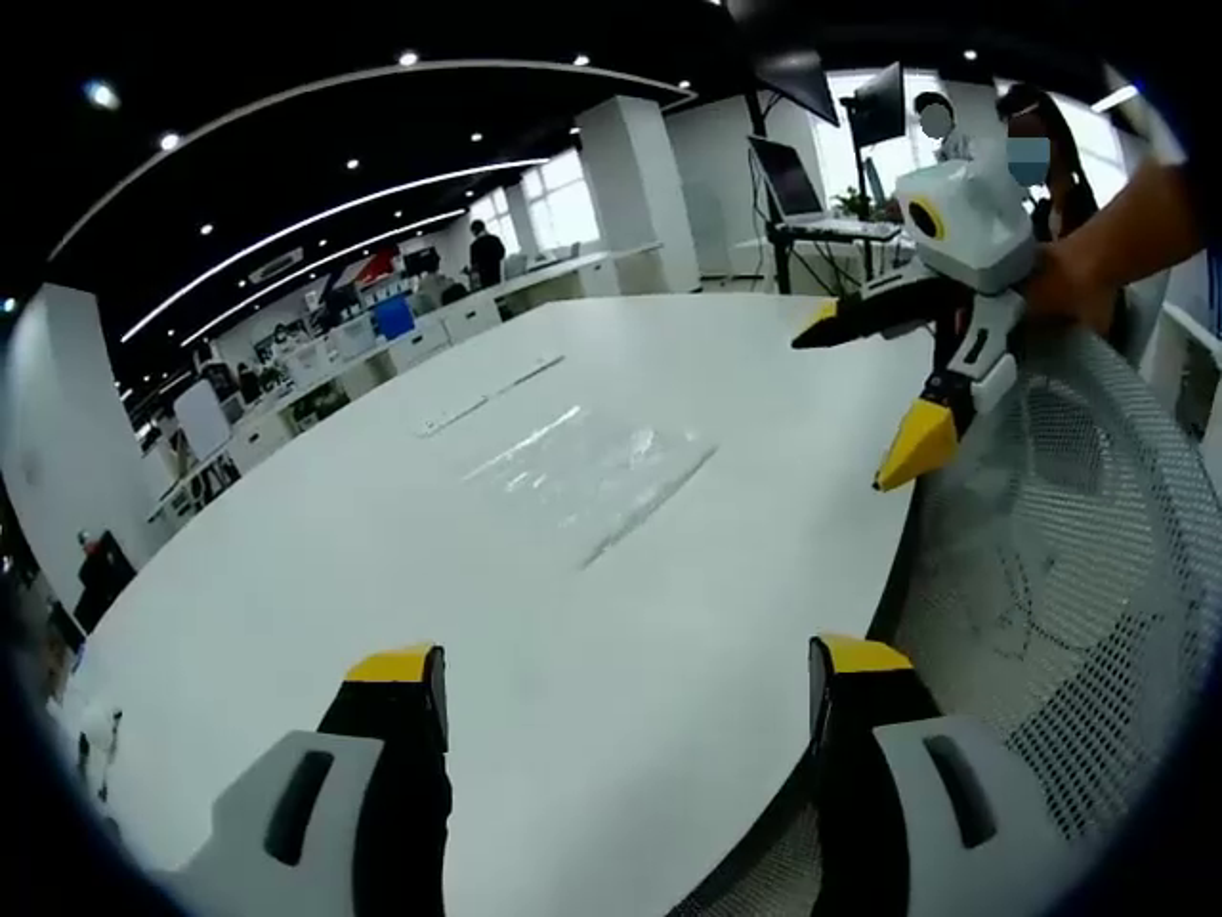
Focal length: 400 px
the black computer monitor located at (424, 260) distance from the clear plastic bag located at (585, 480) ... 588 centimeters
